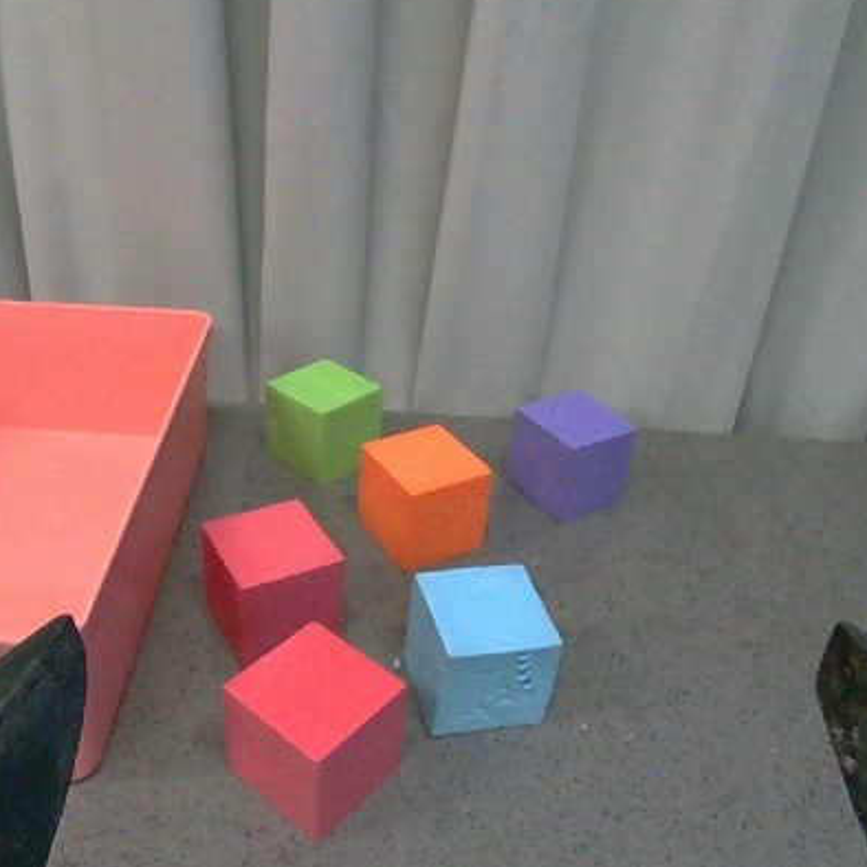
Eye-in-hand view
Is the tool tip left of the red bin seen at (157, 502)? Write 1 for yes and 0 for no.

0

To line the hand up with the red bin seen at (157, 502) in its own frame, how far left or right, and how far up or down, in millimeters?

122 millimeters left / 178 millimeters down.

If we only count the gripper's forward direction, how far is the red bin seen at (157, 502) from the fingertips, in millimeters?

338 millimeters.

